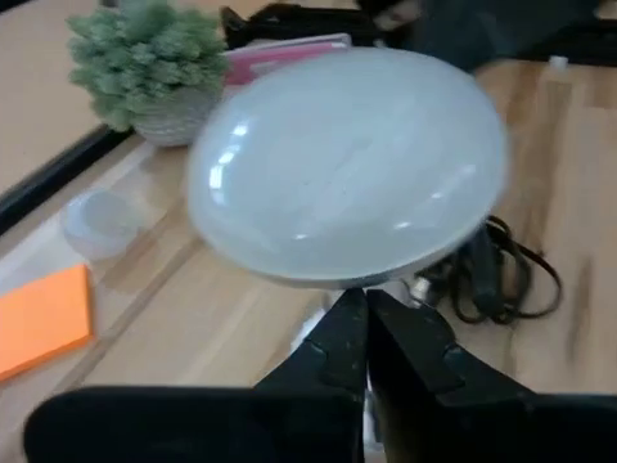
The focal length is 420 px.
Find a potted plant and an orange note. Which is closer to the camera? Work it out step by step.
Potted plant: pixel (147, 46), depth ≈ 35.7 cm
Orange note: pixel (37, 317), depth ≈ 30.4 cm
Depths: 30.4 < 35.7
Answer: orange note
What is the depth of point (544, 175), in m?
0.338
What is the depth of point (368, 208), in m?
0.110
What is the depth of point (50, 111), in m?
0.575
